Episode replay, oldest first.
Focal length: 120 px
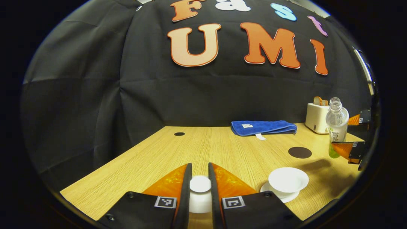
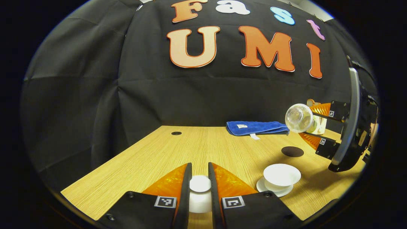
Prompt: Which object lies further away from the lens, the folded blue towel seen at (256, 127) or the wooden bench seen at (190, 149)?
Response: folded blue towel

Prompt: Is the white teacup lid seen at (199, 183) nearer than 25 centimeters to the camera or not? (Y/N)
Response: Y

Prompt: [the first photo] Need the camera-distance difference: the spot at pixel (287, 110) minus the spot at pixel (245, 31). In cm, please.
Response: 10.6

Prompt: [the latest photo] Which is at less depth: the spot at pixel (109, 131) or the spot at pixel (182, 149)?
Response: spot at pixel (182, 149)

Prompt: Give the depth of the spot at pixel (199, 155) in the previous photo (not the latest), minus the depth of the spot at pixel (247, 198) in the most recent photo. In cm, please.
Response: 34.3

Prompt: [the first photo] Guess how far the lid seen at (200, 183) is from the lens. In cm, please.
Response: 10.3

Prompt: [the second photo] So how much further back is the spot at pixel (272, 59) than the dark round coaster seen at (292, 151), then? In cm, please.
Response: 19.1

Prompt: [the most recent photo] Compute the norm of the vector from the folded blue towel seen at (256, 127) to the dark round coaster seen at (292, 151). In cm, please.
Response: 28.8

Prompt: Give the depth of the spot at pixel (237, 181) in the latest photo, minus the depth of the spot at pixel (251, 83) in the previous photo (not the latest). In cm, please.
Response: -50.7

